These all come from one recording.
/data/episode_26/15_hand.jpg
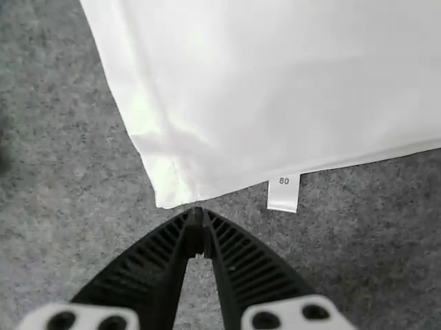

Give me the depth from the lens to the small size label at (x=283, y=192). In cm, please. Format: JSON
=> {"estimate_cm": 15.7}
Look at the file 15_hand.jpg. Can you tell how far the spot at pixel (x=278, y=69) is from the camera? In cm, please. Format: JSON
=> {"estimate_cm": 13.7}
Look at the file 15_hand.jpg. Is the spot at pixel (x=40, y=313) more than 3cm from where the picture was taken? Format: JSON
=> {"estimate": true}
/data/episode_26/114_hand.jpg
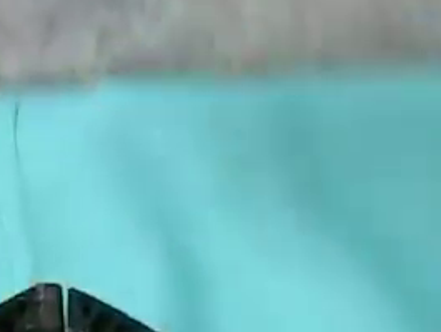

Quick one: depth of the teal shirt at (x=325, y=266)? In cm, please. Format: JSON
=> {"estimate_cm": 19.7}
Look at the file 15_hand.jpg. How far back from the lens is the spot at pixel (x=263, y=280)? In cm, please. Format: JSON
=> {"estimate_cm": 8.8}
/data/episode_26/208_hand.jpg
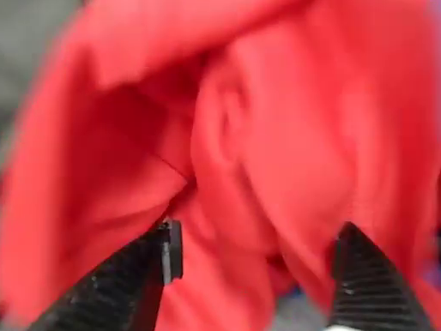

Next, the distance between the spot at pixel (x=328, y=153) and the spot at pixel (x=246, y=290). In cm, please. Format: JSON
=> {"estimate_cm": 7.0}
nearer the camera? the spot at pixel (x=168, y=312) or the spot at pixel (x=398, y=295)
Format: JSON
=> {"estimate": "spot at pixel (x=398, y=295)"}
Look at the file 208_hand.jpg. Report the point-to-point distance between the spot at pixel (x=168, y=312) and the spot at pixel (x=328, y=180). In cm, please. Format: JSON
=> {"estimate_cm": 9.3}
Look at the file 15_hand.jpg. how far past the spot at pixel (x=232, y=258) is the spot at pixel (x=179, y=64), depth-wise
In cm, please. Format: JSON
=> {"estimate_cm": 4.0}
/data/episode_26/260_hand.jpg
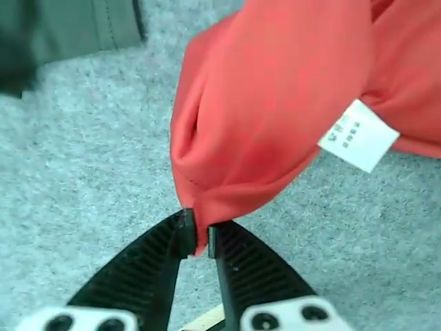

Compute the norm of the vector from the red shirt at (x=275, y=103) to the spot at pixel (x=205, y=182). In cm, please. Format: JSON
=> {"estimate_cm": 4.2}
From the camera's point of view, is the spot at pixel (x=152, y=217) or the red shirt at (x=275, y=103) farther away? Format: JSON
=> {"estimate": "spot at pixel (x=152, y=217)"}
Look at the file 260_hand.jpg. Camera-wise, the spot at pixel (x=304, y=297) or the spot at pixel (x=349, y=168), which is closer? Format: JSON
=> {"estimate": "spot at pixel (x=304, y=297)"}
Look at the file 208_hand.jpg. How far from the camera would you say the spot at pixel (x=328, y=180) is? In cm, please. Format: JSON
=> {"estimate_cm": 11.9}
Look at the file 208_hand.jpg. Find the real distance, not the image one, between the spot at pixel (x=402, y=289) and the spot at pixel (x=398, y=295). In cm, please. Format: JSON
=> {"estimate_cm": 0.3}
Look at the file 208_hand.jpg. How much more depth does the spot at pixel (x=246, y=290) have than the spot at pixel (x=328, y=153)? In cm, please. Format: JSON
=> {"estimate_cm": 4.0}
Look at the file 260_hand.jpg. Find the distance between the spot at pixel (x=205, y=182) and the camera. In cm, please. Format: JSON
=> {"estimate_cm": 13.1}
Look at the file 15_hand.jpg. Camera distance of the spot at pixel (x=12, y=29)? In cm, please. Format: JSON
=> {"estimate_cm": 13.7}
